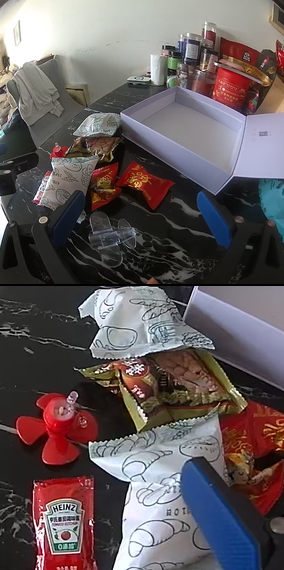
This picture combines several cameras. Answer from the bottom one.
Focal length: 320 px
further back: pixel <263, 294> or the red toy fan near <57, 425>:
Pixel <263, 294>
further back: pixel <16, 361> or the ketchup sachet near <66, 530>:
Pixel <16, 361>
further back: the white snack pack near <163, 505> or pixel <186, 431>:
Pixel <186, 431>
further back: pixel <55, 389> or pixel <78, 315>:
Pixel <78, 315>
